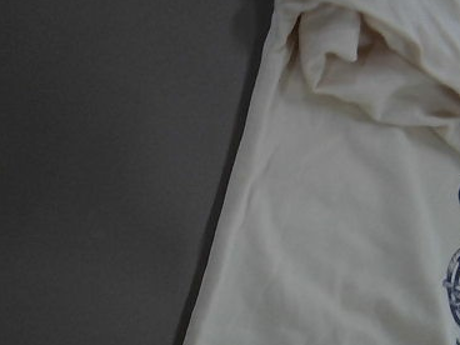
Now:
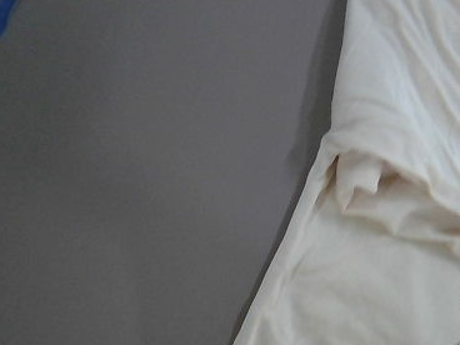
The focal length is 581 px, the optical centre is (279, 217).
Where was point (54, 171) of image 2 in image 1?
out of view
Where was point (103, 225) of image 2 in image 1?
out of view
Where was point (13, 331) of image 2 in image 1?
out of view
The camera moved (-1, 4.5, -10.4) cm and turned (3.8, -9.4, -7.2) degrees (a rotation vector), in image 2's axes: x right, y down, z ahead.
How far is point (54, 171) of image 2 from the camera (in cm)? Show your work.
In image 1: out of view, so can't triangulate
Estimated depth ≈ 28.9 cm
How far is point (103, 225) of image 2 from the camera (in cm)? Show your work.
In image 1: out of view, so can't triangulate
Estimated depth ≈ 29.6 cm
